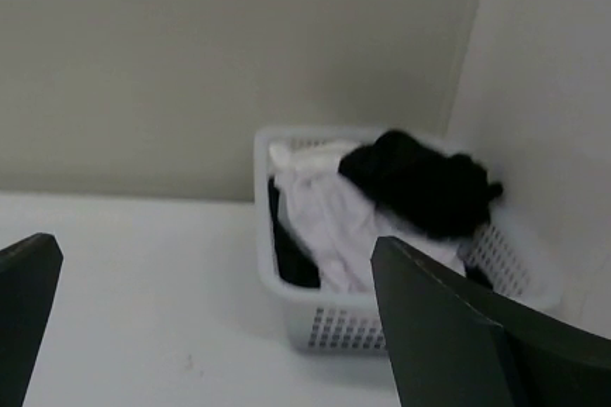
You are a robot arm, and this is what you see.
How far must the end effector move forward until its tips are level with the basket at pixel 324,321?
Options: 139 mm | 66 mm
139 mm

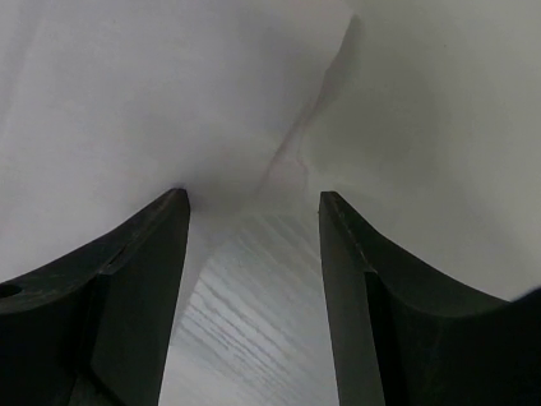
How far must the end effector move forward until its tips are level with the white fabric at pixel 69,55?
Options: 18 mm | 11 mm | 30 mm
30 mm

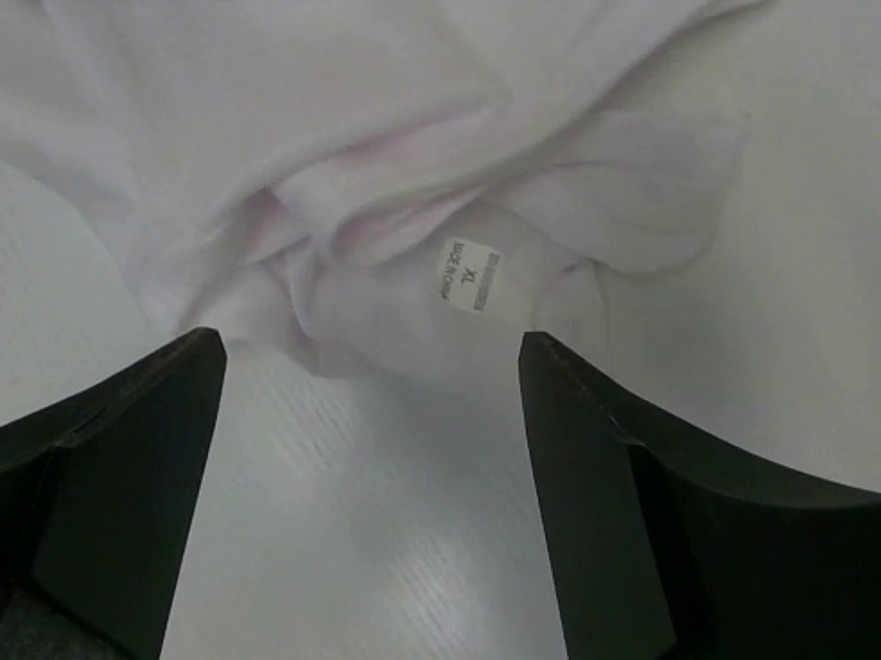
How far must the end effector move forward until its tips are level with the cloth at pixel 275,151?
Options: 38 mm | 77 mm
77 mm

